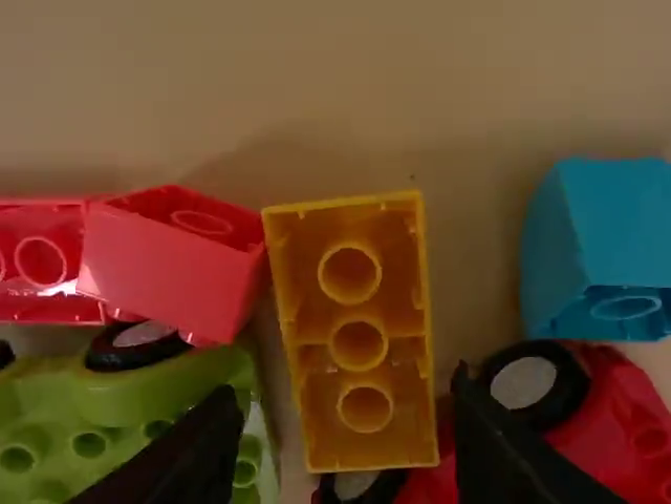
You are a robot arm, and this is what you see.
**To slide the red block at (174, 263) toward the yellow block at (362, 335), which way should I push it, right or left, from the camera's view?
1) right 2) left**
1

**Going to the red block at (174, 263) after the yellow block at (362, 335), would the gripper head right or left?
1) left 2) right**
1

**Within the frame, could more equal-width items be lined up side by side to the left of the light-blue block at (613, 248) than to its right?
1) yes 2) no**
1

